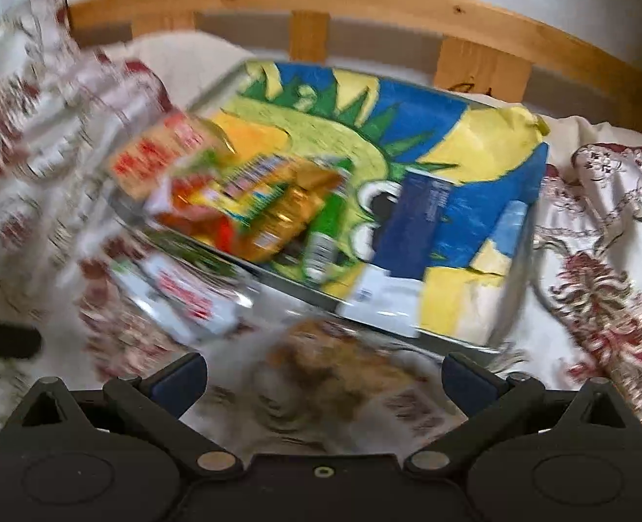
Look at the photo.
In camera coordinates, the shallow grey metal tray @ column 511, row 302 has a depth of 22 centimetres.
The photo places the spot at column 276, row 308 at a depth of 26 centimetres.
Checking the spot at column 612, row 249 against the spot at column 610, row 86, the one with less depth is the spot at column 612, row 249.
